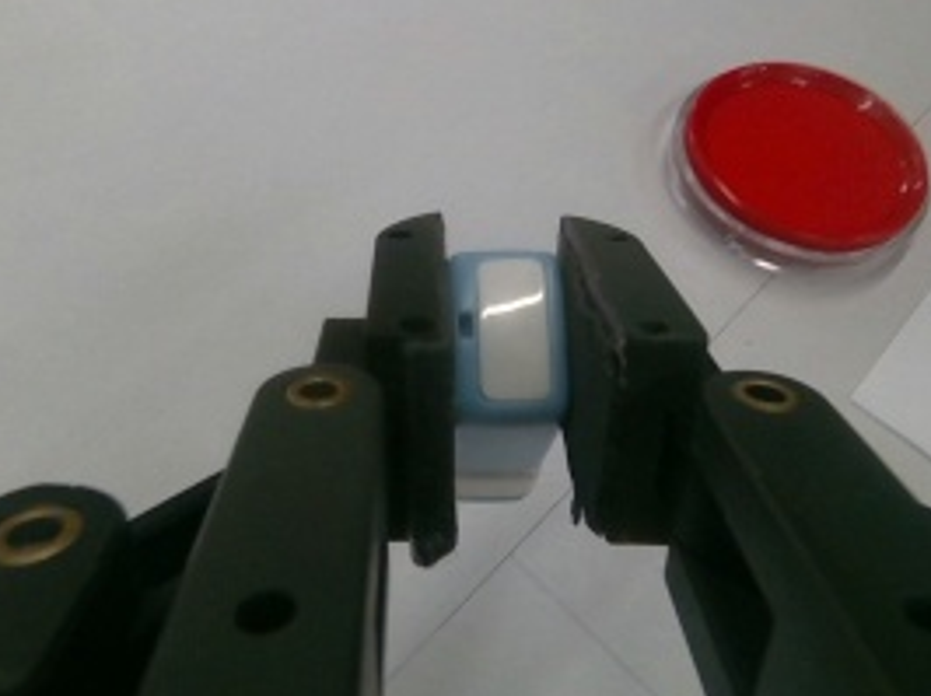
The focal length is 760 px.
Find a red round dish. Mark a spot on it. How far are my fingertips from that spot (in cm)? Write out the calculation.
Where the fingertips would meet: pixel (482, 320), depth: about 10.8 cm
Red round dish: pixel (806, 166), depth: about 23.3 cm
Forward = object depth - fingertip depth = 23.3 - 10.8 = 12.5 cm
Right of the fingertips: about 10.6 cm
Down from the fingertips: about -5.3 cm
Total distance = sqrt(forward^2 + right^2 + down^2) = sqrt(12.5^2 + 10.6^2 + (-5.3)^2) = 17.2 cm
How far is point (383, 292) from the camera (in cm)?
9.7
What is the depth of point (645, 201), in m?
0.238
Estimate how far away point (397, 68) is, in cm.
25.8
